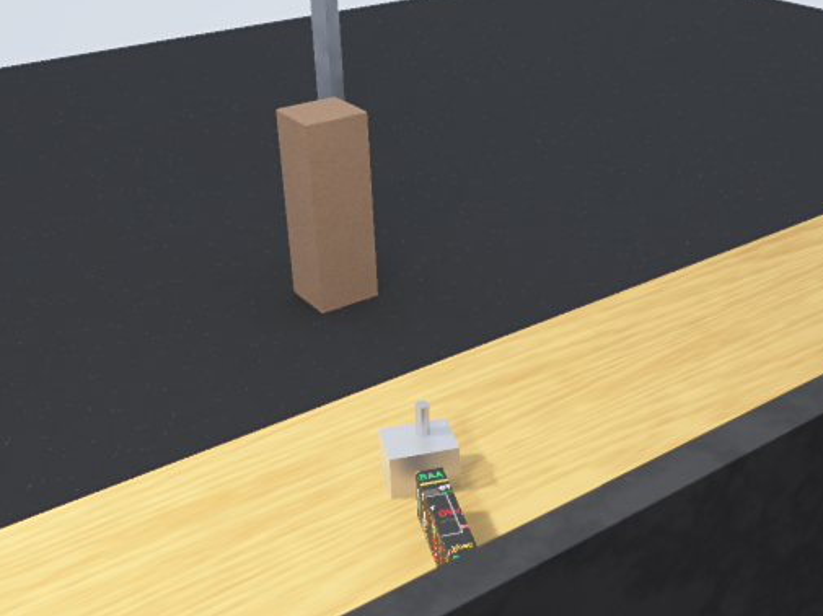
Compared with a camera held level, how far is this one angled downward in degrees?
28
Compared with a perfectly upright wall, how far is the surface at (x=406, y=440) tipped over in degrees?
89
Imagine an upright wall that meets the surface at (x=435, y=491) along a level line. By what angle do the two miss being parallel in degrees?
89
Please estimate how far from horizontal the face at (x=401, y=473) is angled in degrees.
90
